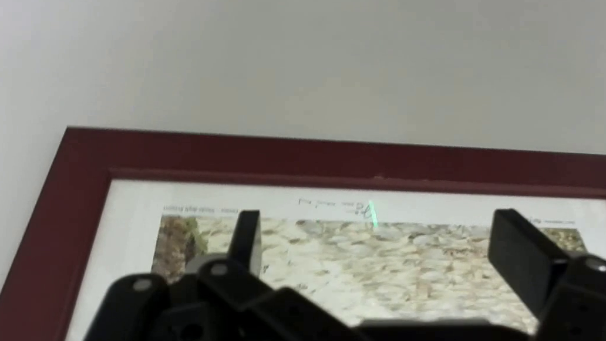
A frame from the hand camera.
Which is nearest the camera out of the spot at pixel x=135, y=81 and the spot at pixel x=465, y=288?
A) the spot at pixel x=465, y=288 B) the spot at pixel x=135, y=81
A

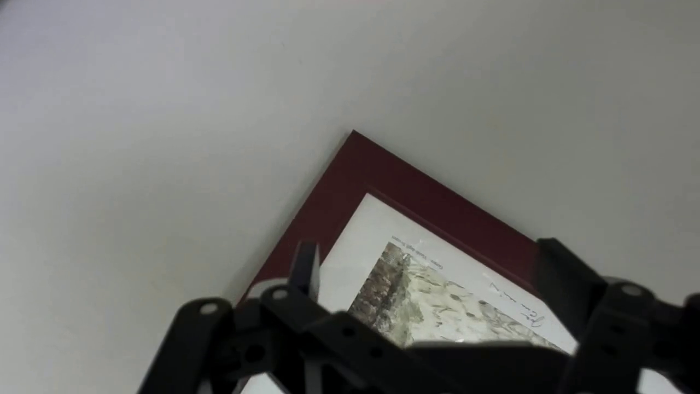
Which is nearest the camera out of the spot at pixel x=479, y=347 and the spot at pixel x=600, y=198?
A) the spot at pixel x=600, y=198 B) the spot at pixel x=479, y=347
B

